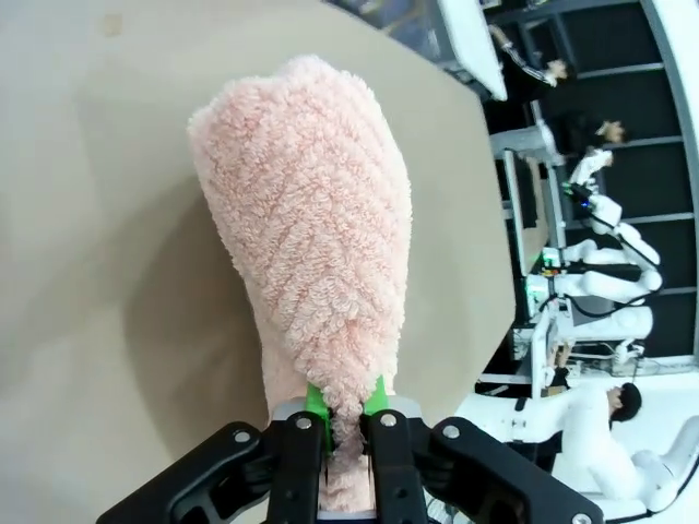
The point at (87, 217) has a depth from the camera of 18.2 centimetres.
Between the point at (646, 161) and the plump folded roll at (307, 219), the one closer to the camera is the plump folded roll at (307, 219).
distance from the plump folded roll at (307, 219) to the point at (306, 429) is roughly 6.1 centimetres
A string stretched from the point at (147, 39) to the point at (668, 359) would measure 524.3 centimetres.
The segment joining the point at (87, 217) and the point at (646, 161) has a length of 480.8 centimetres.
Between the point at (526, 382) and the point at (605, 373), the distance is 312.9 centimetres.
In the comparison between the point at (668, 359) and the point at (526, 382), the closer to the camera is the point at (526, 382).
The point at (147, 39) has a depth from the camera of 21.0 centimetres.
